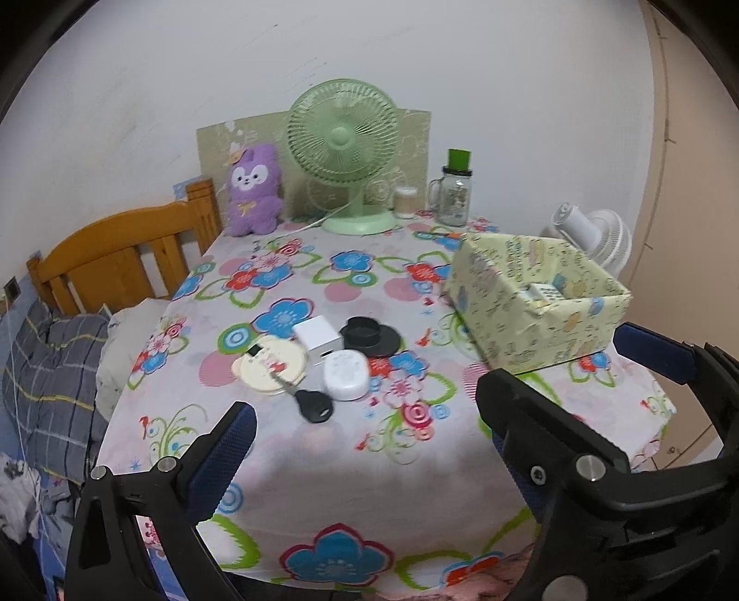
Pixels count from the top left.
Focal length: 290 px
What's the grasp width for the white oval case at (347,375)? Answer in a sentence.
Answer: I'd put it at 4.3 centimeters.
Can you tell me whether the black key fob at (314,406) or the jar at (455,194) is closer to the camera? Tell me briefly.
Answer: Looks like the black key fob.
For a 9 centimeters opening, is the white cube at (318,340) narrow enough?
Answer: yes
I'd like to know which is nearer the camera: the round cream disc at (273,363) or the bench at (351,472). Tell me briefly.
Answer: The bench, it seems.
In this picture, how far from the camera is the green fan at (344,153)? Answer in a sentence.
Answer: Its depth is about 43.2 centimeters.
